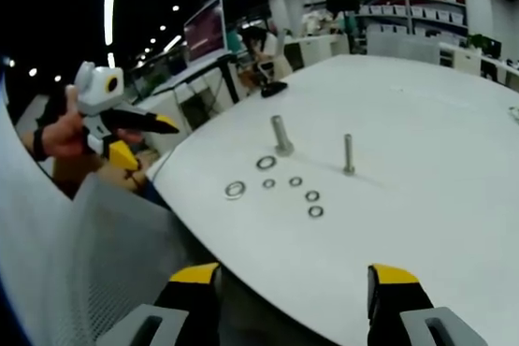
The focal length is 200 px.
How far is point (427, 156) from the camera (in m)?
0.26
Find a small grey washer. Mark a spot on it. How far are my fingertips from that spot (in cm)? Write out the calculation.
Where the fingertips would meet: at (291, 270), depth ≈ 12.5 cm
Small grey washer: at (235, 190), depth ≈ 30.6 cm
Ahead = object depth − fingertip depth = 30.6 − 12.5 = 18.1 cm
Right of the fingertips ≈ -8.4 cm
Down from the fingertips ≈ -4.6 cm
Straight-line distance = √(ahead² + right² + down²) = √(18.1² + (-8.4)² + (-4.6)²) = 20.5 cm
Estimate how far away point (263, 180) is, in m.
0.31
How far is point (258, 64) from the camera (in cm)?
198.4
